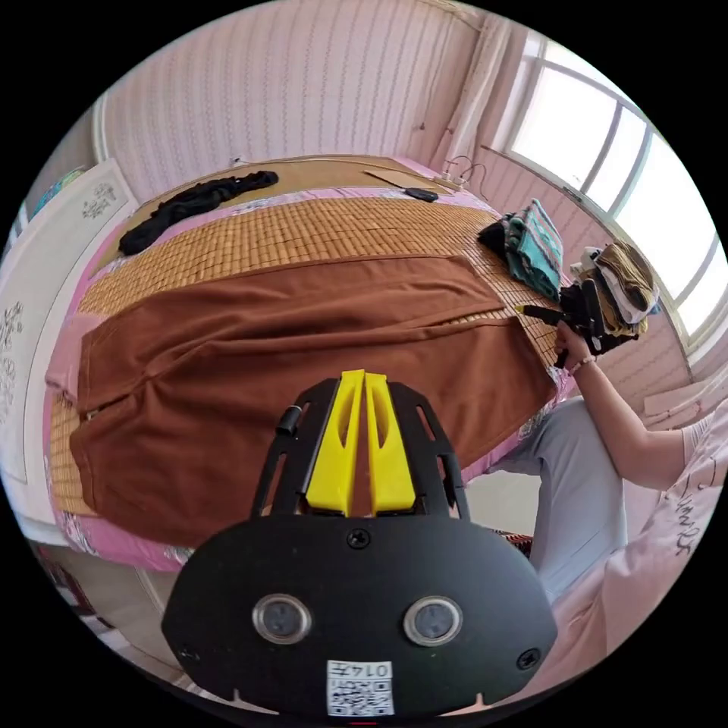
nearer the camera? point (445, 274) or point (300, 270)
point (300, 270)

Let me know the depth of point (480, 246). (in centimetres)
65.5 cm

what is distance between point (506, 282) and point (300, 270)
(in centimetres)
63.0 cm

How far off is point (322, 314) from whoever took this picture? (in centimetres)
37.9 cm

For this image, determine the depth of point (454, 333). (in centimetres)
42.5 cm

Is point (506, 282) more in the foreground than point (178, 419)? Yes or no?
no

